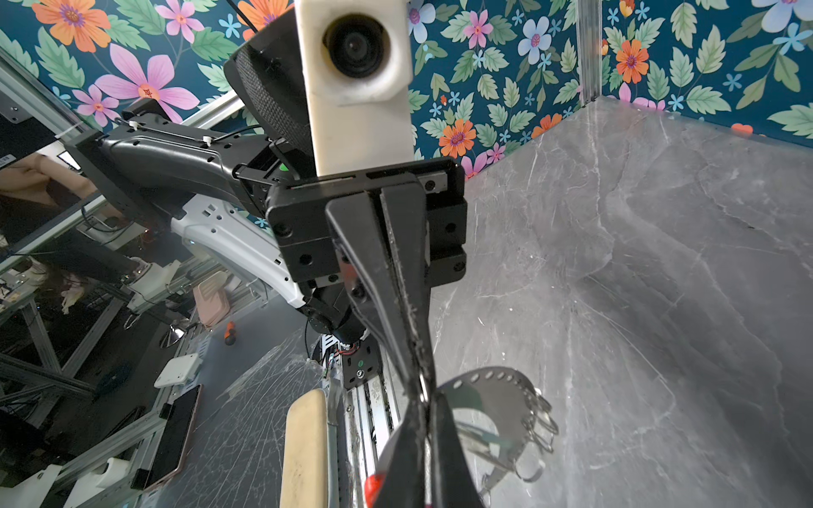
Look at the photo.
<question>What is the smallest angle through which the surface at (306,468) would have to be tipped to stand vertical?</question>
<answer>87 degrees.</answer>
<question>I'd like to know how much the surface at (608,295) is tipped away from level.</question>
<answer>0 degrees.</answer>
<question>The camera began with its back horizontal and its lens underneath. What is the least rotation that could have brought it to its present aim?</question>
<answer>51 degrees.</answer>
